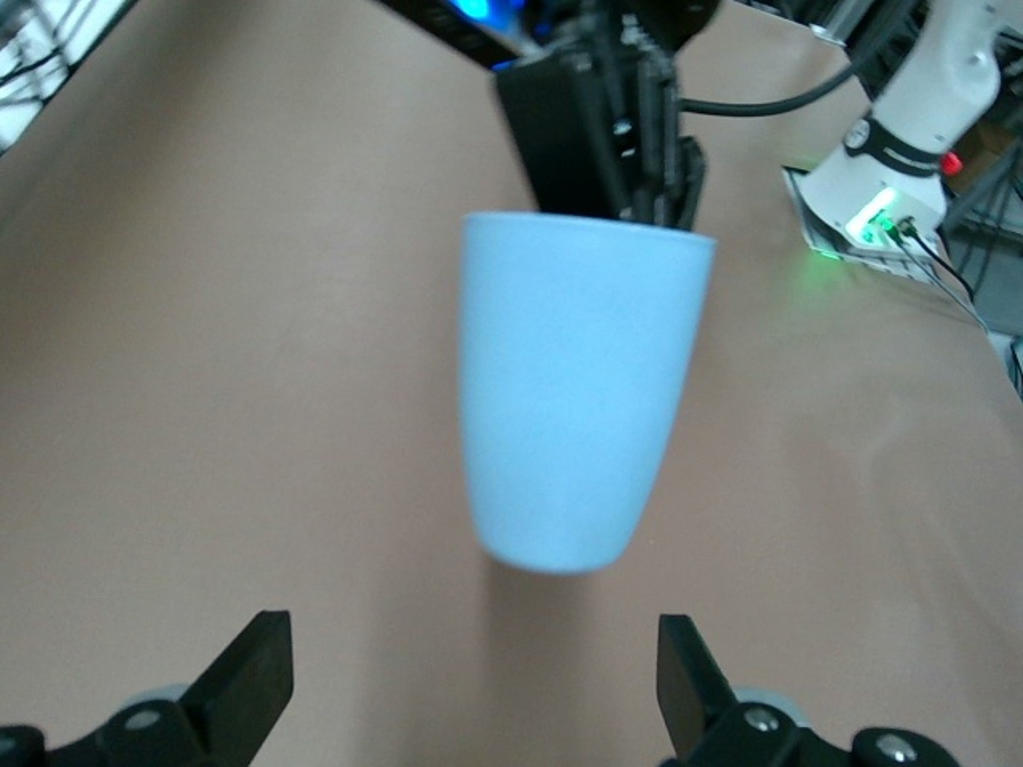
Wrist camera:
I'm about to grab the light blue cup. How wide is it?
Answer:
About 2.7 inches
What's the camera's distance to the light blue cup?
Answer:
About 6.7 inches
